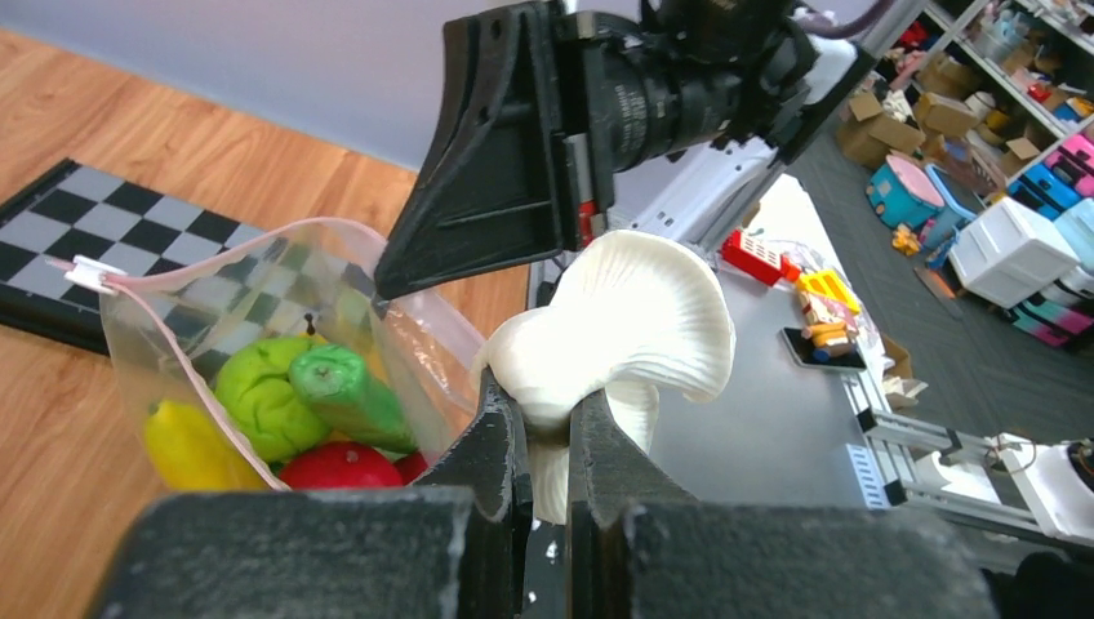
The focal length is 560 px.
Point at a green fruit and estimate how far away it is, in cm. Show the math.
Position in the image: (283, 428)
Edge pixels: (262, 341), (280, 459)
Size in pixels = √((280 − 262)² + (459 − 341)²) = 119 px
Actual size ≈ 6.2 cm
Depth = focal length × actual size ÷ size in pixels = 560 × 6.2 ÷ 119 = 29.2 cm
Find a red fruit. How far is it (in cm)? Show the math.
Position in the image: (339, 464)
Edge pixels: (285, 466), (389, 464)
Size in pixels = √((389 − 285)² + (466 − 464)²) = 104 px
Actual size ≈ 5.6 cm
Depth = focal length × actual size ÷ size in pixels = 560 × 5.6 ÷ 104 = 30.2 cm
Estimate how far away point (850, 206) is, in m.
3.454
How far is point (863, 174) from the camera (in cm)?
390.3
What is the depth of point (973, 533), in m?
0.770
